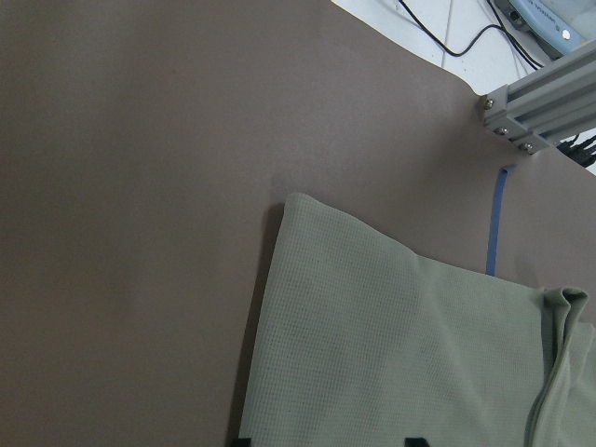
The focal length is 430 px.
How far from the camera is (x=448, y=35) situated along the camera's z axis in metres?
0.554

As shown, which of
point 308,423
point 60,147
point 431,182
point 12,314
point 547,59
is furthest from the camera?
point 547,59

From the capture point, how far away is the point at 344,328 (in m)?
0.275

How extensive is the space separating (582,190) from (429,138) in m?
0.206

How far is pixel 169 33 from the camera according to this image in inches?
10.26

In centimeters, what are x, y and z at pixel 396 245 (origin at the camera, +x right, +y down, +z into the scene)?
(7.0, 1.4, 30.8)

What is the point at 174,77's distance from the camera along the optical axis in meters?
0.257

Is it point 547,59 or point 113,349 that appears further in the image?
point 547,59

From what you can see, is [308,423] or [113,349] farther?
[308,423]

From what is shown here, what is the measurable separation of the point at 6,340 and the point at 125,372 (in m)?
0.054

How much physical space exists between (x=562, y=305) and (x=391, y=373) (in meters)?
0.183

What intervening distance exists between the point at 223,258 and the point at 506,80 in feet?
1.715

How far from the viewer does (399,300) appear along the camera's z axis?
0.988ft

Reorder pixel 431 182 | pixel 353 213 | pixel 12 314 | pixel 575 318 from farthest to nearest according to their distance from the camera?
pixel 575 318, pixel 431 182, pixel 353 213, pixel 12 314

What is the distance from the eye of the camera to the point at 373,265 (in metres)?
0.296

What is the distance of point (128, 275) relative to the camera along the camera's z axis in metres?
0.224

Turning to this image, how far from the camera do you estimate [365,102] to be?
0.323 m

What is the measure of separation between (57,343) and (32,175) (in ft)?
0.270

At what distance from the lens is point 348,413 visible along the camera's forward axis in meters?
0.266

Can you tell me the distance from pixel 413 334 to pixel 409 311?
0.016 m

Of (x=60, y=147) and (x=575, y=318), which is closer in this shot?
(x=60, y=147)

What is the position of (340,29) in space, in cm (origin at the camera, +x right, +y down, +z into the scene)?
(3.2, -14.8, 32.6)

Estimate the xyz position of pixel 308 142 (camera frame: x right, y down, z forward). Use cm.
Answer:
(0.7, -5.7, 29.2)
